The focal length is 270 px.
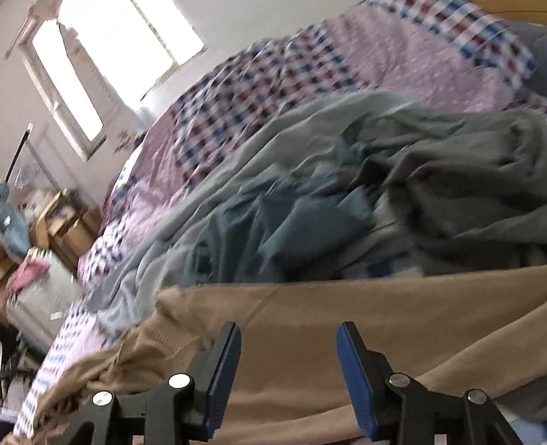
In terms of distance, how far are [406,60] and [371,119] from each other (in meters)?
0.232

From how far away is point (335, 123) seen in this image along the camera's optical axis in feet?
1.548

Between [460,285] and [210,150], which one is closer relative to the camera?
[460,285]

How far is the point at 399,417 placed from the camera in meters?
0.053

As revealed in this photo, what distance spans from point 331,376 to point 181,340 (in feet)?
0.500

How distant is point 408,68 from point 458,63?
12.8 cm

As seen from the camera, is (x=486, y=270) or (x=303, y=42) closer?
(x=486, y=270)

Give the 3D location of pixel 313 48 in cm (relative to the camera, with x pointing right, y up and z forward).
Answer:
(10.7, 51.9, 67.5)

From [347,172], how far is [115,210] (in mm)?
908

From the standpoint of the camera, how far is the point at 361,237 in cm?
24.6

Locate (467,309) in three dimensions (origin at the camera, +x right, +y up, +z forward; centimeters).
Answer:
(11.6, -4.8, 12.5)

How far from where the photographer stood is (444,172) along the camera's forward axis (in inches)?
6.19

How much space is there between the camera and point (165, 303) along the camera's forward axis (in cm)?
26.8

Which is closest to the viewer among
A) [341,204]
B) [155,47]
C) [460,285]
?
[460,285]

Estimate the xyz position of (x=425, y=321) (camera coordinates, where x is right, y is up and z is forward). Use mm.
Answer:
(95, -60, 142)

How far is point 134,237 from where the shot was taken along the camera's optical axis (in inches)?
26.18

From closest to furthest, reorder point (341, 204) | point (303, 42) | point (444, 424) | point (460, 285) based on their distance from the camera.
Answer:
point (444, 424), point (460, 285), point (341, 204), point (303, 42)

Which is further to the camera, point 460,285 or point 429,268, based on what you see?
point 429,268

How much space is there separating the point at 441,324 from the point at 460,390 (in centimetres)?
4.4

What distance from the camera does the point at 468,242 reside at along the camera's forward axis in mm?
140

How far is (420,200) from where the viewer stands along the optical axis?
167 millimetres

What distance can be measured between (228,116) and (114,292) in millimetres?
547

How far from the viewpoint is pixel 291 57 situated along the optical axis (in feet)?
2.208
